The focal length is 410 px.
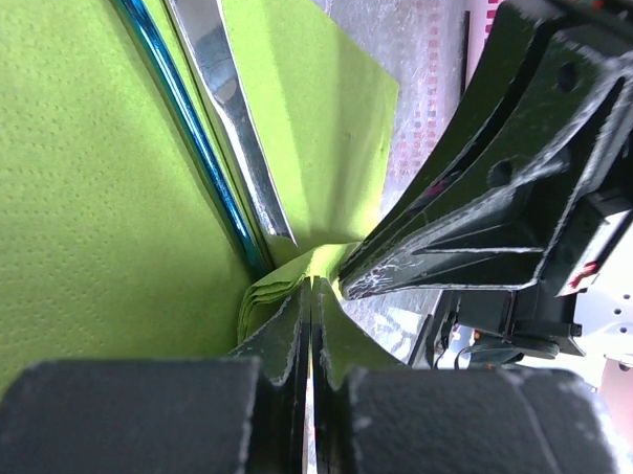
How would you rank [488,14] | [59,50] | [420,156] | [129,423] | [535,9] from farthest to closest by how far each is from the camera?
[488,14] > [420,156] > [535,9] > [59,50] > [129,423]

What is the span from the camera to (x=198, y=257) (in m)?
0.111

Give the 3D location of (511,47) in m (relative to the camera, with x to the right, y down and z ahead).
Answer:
(0.060, -0.058, 0.124)

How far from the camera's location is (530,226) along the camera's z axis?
0.511 ft

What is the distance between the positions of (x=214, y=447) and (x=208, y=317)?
92mm

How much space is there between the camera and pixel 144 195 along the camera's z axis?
3.64 inches

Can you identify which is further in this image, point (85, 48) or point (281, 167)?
point (281, 167)

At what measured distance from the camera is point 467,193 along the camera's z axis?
139mm

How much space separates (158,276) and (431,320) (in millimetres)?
408

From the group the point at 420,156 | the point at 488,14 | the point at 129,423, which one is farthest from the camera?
the point at 488,14

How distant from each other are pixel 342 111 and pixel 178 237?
3.84 inches

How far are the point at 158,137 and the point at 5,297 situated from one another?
0.044m

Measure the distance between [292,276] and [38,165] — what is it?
0.267 feet

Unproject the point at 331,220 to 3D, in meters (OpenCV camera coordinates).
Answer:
(0.007, -0.007, 0.180)

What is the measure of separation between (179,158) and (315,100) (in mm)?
68

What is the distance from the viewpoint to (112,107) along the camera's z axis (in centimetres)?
8.3

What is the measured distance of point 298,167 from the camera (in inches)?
5.85

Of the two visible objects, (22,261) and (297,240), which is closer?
(22,261)

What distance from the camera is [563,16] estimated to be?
4.56 inches

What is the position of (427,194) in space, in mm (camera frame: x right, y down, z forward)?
(41, -16, 153)

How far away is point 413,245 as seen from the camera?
0.153 metres

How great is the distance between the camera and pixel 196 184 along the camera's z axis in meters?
0.106
